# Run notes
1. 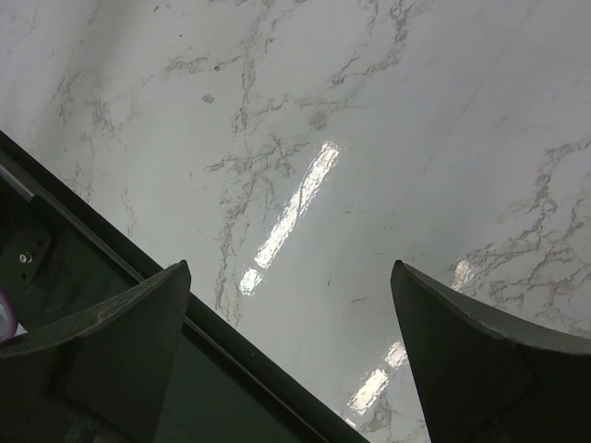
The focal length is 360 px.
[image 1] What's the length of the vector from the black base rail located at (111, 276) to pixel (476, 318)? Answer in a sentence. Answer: The straight-line distance between the black base rail located at (111, 276) and pixel (476, 318) is 312 mm.
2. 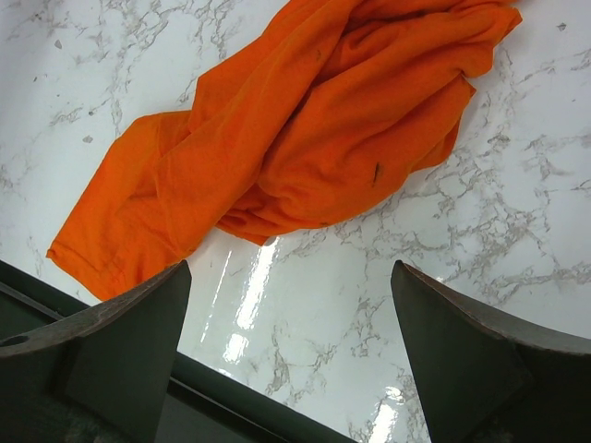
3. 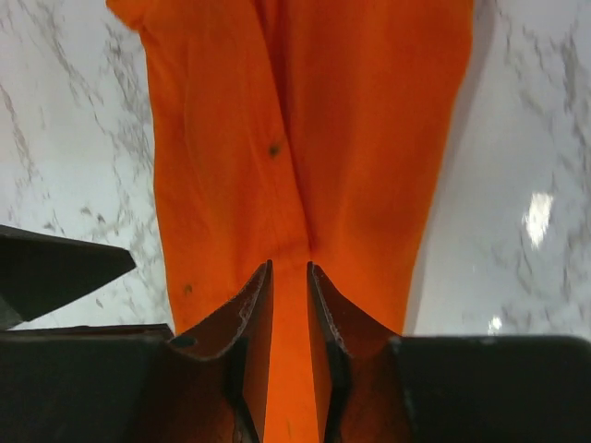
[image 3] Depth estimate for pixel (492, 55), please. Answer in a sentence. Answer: Pixel (492, 55) appears at a camera distance of 152 mm.
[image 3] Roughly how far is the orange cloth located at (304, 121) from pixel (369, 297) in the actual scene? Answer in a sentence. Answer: The segment joining the orange cloth located at (304, 121) and pixel (369, 297) has a length of 99 mm.
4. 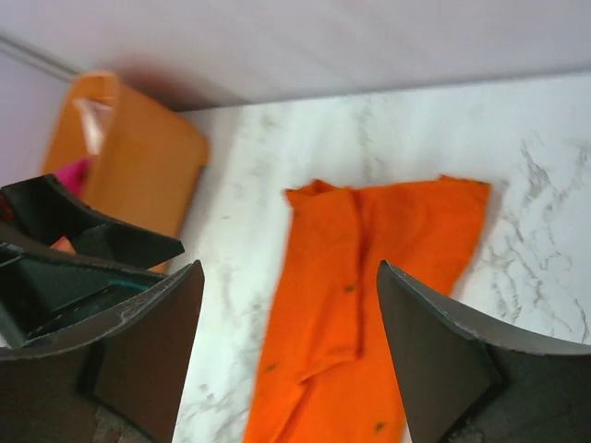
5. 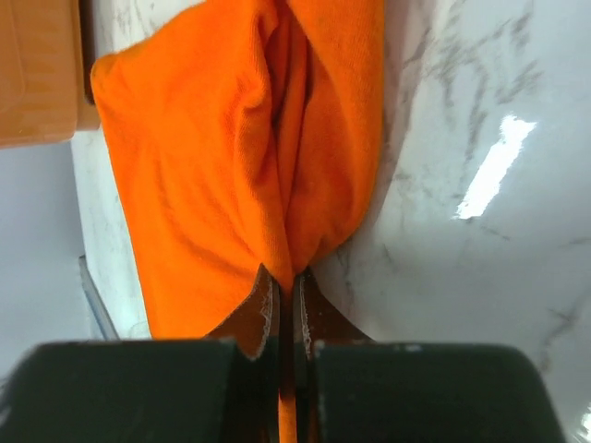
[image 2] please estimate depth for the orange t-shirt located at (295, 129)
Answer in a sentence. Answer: The estimated depth of the orange t-shirt located at (295, 129) from the camera is 212 mm.
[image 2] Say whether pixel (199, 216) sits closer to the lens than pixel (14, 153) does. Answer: yep
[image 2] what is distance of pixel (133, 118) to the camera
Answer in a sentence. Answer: Pixel (133, 118) has a depth from the camera of 317 mm.
